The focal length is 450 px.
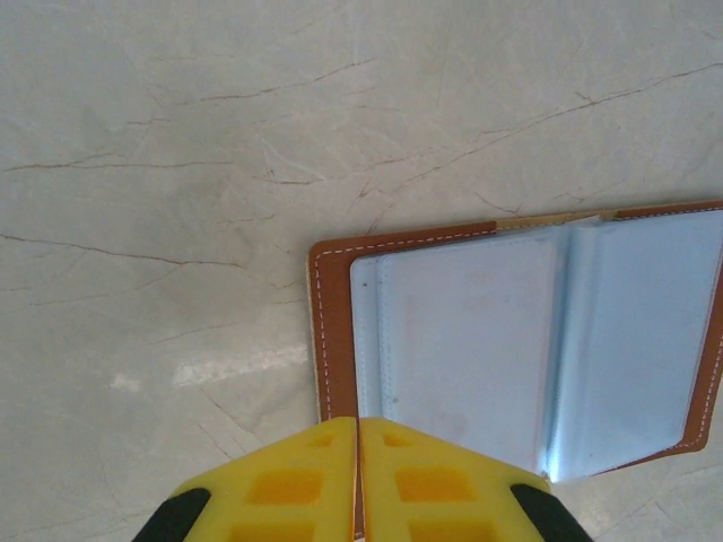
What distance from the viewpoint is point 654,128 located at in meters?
0.141

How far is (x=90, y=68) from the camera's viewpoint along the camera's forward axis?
0.098 meters

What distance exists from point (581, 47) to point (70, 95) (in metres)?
0.135

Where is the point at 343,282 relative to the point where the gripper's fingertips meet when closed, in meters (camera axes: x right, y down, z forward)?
(-0.004, -0.032, 0.031)

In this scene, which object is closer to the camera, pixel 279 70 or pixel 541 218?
pixel 279 70

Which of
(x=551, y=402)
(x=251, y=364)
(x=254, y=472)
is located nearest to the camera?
(x=254, y=472)

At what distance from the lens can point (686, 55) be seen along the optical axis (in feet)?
0.449

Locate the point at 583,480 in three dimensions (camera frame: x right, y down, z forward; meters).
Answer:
(0.095, 0.086, 0.182)

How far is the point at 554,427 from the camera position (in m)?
0.154

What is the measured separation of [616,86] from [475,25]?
0.051 meters

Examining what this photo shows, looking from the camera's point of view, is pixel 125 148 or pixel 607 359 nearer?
pixel 125 148

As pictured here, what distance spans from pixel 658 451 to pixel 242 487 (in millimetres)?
179

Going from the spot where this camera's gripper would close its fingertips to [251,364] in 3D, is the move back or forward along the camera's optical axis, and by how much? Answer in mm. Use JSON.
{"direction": "forward", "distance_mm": 35}

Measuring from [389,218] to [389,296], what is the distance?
0.073ft

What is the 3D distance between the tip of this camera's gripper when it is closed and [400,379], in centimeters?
4.1

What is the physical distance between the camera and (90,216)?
106 millimetres

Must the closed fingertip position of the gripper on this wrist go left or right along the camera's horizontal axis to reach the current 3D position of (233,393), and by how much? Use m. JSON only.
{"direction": "left", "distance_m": 0.036}

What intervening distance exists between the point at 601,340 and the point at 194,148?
13.9 centimetres

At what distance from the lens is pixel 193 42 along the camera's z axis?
0.333 feet

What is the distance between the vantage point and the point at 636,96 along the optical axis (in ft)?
0.447

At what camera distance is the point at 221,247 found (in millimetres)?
117

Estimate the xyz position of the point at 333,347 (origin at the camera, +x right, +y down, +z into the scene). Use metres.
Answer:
(-0.006, 0.022, 0.129)

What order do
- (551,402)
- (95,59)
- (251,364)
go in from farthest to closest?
(551,402) > (251,364) > (95,59)

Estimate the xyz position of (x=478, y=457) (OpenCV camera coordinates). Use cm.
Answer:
(2.0, 3.0, 7.1)

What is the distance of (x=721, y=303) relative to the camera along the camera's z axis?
0.527 feet

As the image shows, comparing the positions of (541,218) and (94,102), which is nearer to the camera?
(94,102)

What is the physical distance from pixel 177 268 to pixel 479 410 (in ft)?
0.330
